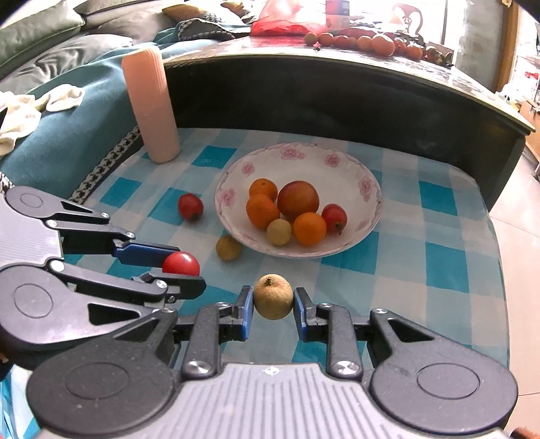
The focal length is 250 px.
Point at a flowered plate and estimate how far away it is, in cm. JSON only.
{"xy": [340, 179], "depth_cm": 30.3}
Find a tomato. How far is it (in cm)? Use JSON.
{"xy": [181, 262], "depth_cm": 17.4}
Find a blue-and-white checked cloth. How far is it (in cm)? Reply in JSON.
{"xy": [428, 264], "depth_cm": 22.9}
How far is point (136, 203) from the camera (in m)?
0.316
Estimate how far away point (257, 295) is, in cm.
13.7
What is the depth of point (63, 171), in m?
0.265
